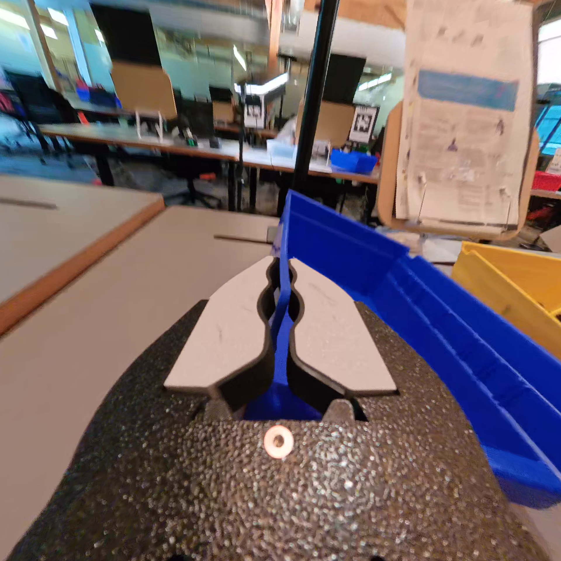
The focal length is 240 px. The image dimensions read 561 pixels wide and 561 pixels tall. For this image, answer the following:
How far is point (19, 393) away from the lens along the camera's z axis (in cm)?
21.2

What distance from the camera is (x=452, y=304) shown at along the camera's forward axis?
254 millimetres

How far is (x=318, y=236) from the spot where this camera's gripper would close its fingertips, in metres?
0.237

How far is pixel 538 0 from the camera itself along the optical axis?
3.871m

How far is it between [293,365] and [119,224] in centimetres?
51.8

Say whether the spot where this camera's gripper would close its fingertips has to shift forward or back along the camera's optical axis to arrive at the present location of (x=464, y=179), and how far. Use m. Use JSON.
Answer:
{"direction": "forward", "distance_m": 0.322}

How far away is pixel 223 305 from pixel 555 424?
22.2 cm

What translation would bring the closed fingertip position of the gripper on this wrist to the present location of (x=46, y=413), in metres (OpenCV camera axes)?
(-0.200, 0.125, 0.059)

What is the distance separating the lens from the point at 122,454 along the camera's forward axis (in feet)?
0.164

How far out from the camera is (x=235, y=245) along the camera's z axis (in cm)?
50.4

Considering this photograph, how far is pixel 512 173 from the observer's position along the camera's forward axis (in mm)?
481

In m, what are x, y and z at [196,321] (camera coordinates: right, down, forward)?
(-0.030, 0.015, 0.084)

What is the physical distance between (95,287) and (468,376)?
0.456 m

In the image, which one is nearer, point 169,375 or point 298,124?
point 169,375

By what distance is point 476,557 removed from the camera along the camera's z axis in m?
0.036

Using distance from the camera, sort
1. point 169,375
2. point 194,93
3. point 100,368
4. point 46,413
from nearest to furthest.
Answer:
point 169,375
point 46,413
point 100,368
point 194,93

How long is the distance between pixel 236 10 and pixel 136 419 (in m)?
7.455

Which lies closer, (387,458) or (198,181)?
(387,458)

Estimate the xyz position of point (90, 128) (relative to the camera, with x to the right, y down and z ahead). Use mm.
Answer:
(-1429, -1147, 1772)

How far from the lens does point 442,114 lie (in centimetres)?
44.4

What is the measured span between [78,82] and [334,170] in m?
5.981

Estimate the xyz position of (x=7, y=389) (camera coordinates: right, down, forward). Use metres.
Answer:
(-0.247, 0.098, 0.213)

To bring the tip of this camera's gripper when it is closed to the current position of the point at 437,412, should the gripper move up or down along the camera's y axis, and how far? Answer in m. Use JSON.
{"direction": "down", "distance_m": 0.043}

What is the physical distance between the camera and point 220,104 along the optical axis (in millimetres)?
3429

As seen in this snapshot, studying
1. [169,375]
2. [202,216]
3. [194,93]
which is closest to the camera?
[169,375]

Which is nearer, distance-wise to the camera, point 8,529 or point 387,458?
point 387,458

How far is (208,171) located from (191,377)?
2.128 metres
